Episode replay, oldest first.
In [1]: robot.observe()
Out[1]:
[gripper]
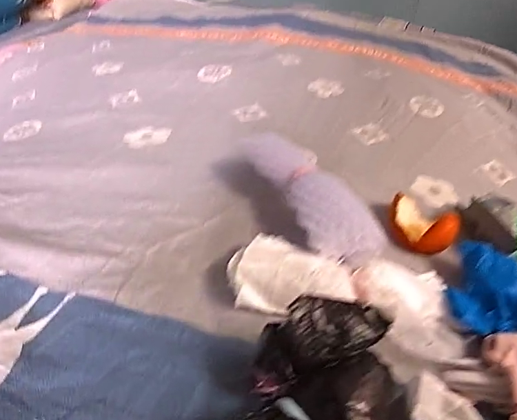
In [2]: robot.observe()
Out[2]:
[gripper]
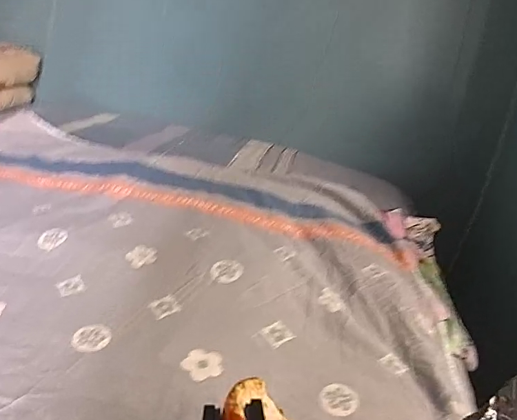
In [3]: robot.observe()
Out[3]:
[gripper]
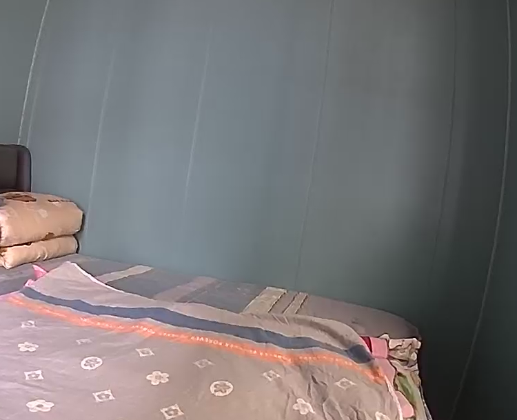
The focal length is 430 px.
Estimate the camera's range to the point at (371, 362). 92.7 cm or so.
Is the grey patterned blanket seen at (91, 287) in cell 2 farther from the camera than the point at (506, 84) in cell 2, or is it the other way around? I think the point at (506, 84) in cell 2.
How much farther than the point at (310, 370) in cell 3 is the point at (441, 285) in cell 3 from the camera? About 87.9 cm.
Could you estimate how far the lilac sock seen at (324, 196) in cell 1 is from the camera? 27.2 cm.
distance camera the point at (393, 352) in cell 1 Around 20.9 cm.
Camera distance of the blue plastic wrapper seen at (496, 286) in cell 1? Roughly 22.6 cm.
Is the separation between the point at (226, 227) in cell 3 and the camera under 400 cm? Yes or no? Yes
